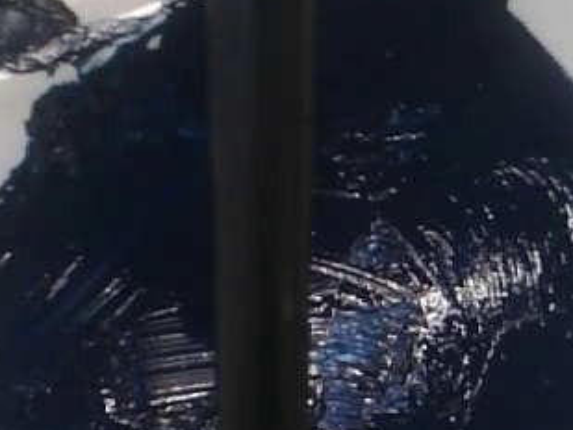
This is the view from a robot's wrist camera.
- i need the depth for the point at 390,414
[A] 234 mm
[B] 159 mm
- B
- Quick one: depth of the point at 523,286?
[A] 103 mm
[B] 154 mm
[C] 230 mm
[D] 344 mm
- B
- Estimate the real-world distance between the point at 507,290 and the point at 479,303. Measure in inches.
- 0.2 in
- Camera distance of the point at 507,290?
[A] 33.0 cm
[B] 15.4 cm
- B
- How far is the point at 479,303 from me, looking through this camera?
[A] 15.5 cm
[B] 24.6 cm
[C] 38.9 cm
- A
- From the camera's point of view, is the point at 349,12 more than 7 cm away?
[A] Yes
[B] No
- A
